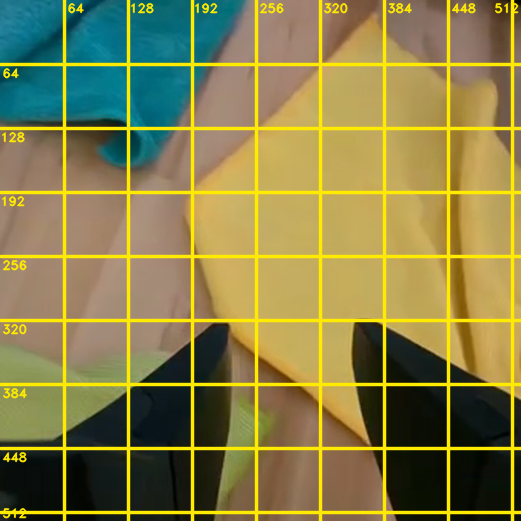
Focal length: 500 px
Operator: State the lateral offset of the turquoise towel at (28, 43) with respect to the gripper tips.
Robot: 14.6 cm left
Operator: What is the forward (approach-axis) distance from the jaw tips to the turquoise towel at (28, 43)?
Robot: 23.6 cm
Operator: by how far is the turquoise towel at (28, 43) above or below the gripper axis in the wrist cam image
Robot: 7.6 cm up
